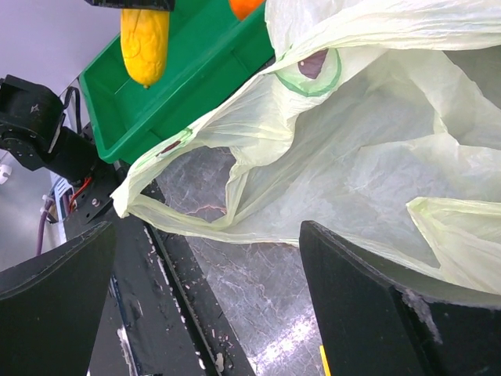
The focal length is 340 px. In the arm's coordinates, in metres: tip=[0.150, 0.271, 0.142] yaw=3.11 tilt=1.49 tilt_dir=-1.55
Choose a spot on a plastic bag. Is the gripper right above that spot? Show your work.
Plastic bag: at (362, 131)
Spot straight below the gripper: (307, 298)
Offset right in the picture ≈ 0.068 m
Offset up in the picture ≈ 0.118 m
Picture right, in the arm's axes = (cos(yaw), sin(yaw)) = (cos(3.11), sin(3.11)) = (-1.000, 0.032)
Picture up, in the arm's axes = (-sin(yaw), cos(yaw)) = (-0.032, -1.000)
Move = offset right · picture right + offset up · picture up = 0.068 · (-1.000, 0.032) + 0.118 · (-0.032, -1.000) = (-0.072, -0.116) m
New position = tip + move = (0.150, 0.271) + (-0.072, -0.116) = (0.078, 0.155) m
Length of the move = √((-0.072)² + (-0.116)²) = 0.137 m
Lined up (within 0.02 m)? 0.137 ≥ 0.02, so no
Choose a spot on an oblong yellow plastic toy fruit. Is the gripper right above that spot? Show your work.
Oblong yellow plastic toy fruit: at (144, 23)
Spot straight below the gripper: (307, 298)
Offset right in the picture ≈ -0.078 m
Offset up in the picture ≈ 0.242 m
Picture right, in the arm's axes = (cos(yaw), sin(yaw)) = (cos(3.11), sin(3.11)) = (-1.000, 0.032)
Picture up, in the arm's axes = (-sin(yaw), cos(yaw)) = (-0.032, -1.000)
Move = offset right · picture right + offset up · picture up = -0.078 · (-1.000, 0.032) + 0.242 · (-0.032, -1.000) = (0.070, -0.244) m
New position = tip + move = (0.150, 0.271) + (0.070, -0.244) = (0.220, 0.027) m
Length of the move = √(0.070² + (-0.244)²) = 0.254 m
Lined up (within 0.02 m)? 0.254 ≥ 0.02, so no
